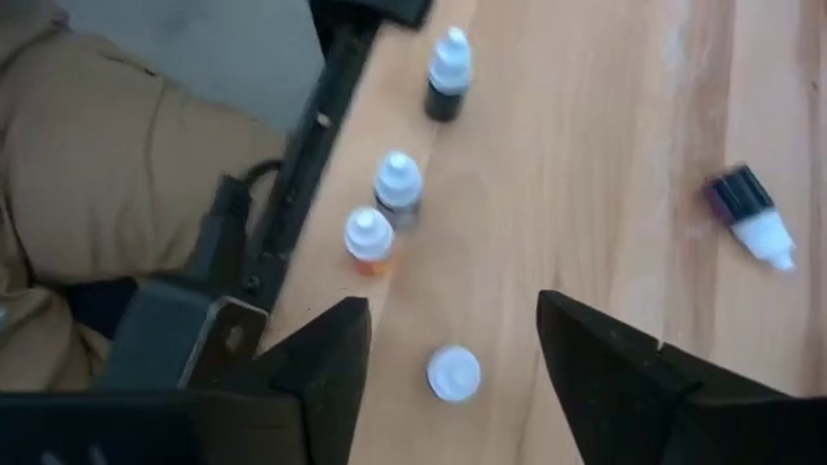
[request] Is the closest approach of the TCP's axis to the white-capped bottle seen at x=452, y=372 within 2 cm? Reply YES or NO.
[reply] NO.
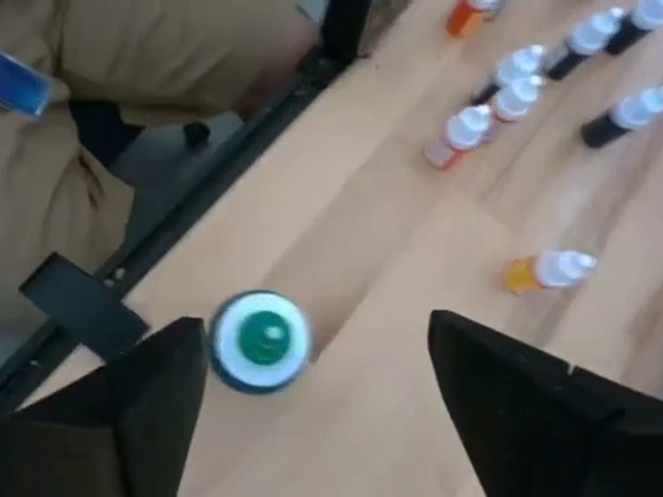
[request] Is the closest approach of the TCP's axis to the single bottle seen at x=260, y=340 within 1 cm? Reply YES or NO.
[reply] NO.
